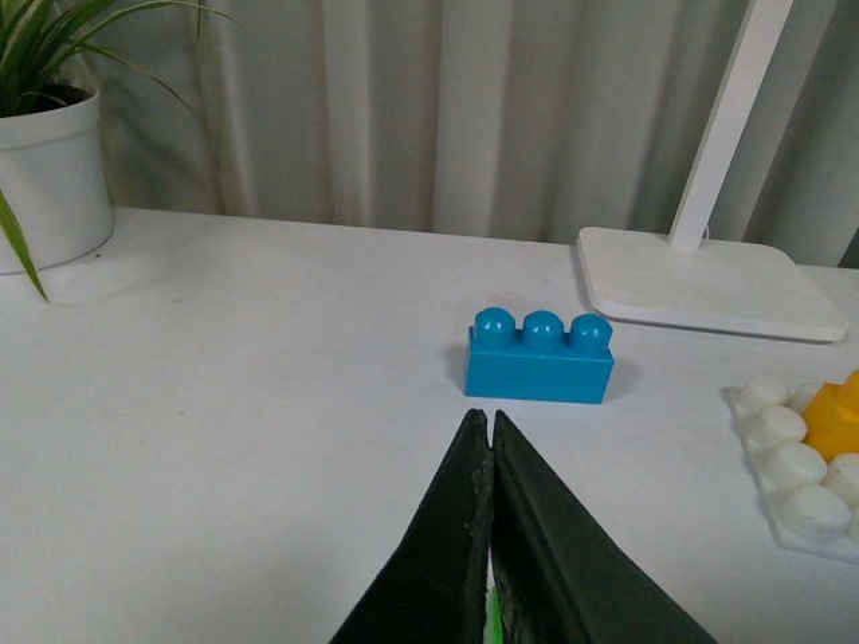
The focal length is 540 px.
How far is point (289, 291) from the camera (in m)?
0.48
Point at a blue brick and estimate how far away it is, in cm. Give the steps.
Location: (540, 358)
Edges: (467, 351), (613, 360)
Size in the image = √((613 - 467)² + (360 - 351)²) = 146 px
Actual size ≈ 9.6 cm
Distance from the camera = focal length × actual size / size in the image = 540 × 9.6 / 146 = 35.5 cm
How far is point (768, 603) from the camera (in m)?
0.26
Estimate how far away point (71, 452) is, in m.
0.32
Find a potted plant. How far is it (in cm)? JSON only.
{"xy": [51, 149], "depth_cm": 44.2}
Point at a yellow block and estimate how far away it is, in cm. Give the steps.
Location: (840, 413)
Edges: (830, 383), (830, 462)
Size in the image = 462 - 383 = 79 px
Actual size ≈ 4.7 cm
Distance from the camera = focal length × actual size / size in the image = 540 × 4.7 / 79 = 32.1 cm
